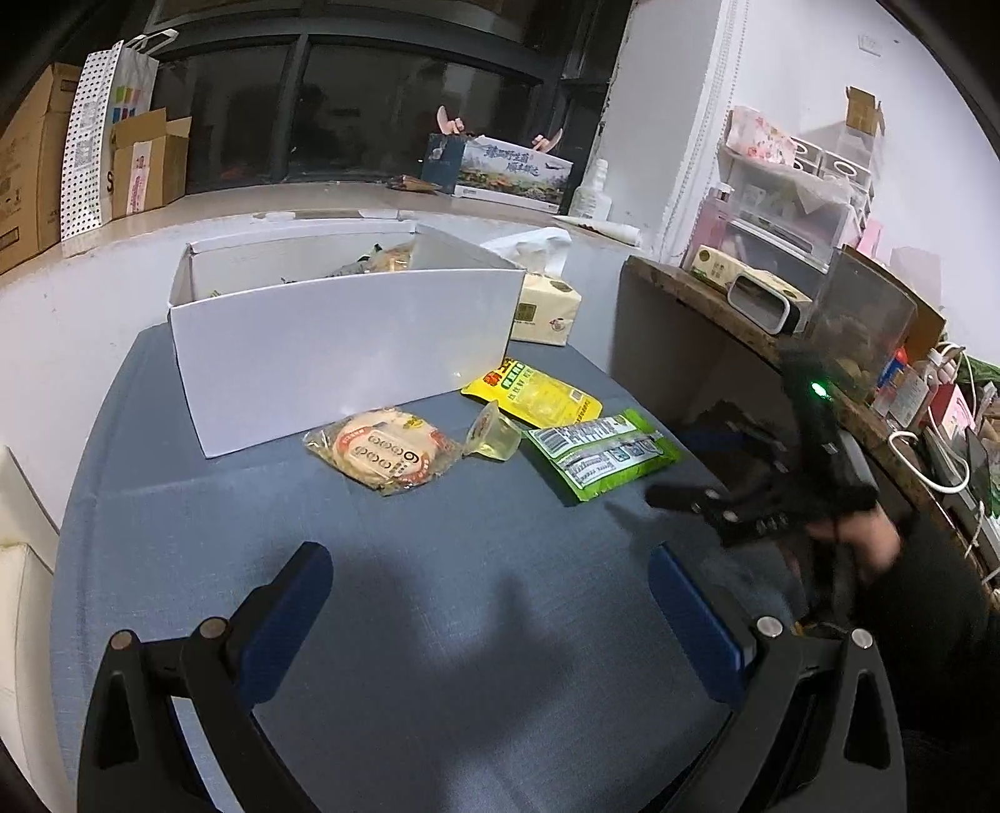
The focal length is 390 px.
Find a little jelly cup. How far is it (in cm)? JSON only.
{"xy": [497, 432], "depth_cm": 28.5}
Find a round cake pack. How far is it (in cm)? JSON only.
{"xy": [385, 457], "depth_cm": 24.6}
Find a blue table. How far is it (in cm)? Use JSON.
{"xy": [188, 532], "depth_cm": 17.9}
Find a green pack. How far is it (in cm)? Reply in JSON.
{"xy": [600, 454], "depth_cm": 29.5}
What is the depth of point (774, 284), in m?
0.535
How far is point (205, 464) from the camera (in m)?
0.220
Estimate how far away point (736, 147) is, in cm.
54.1
